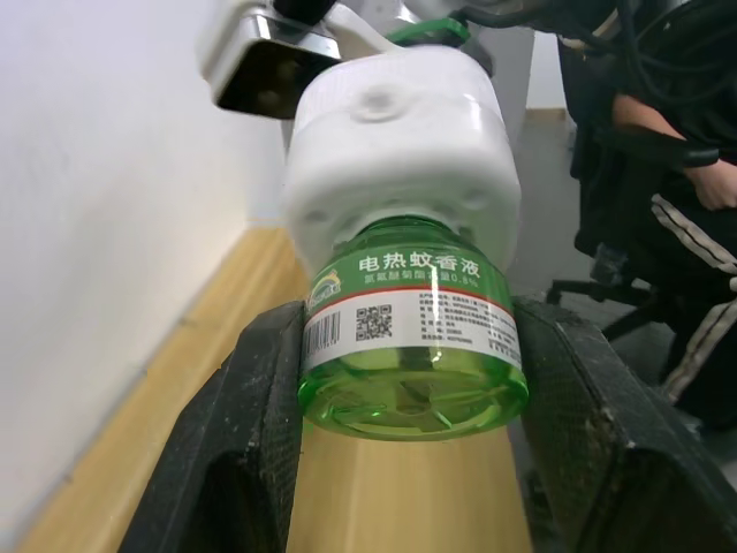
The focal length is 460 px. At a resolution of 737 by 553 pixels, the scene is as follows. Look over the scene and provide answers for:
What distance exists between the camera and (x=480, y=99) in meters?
0.095

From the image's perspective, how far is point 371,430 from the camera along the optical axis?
0.282ft

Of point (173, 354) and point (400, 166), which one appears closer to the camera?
point (400, 166)

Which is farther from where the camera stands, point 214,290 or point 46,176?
point 214,290

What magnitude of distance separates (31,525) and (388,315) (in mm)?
350

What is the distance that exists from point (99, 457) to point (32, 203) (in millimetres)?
188

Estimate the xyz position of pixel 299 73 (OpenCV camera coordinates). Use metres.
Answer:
(-0.024, -0.070, 0.158)

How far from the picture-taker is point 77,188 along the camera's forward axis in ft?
1.120

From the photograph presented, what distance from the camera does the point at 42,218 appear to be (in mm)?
309

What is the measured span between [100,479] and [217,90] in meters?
0.296

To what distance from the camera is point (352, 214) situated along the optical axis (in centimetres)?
9.3

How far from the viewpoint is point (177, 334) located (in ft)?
1.514

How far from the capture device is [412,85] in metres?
0.094

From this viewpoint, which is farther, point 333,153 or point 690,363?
point 690,363

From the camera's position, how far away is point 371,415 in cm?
8.1

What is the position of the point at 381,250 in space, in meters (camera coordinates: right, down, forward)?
(0.002, -0.004, 0.077)

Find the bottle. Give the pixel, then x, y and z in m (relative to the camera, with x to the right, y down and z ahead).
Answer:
(408,358), at (0.006, 0.012, 0.067)

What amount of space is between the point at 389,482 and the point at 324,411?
0.831ft
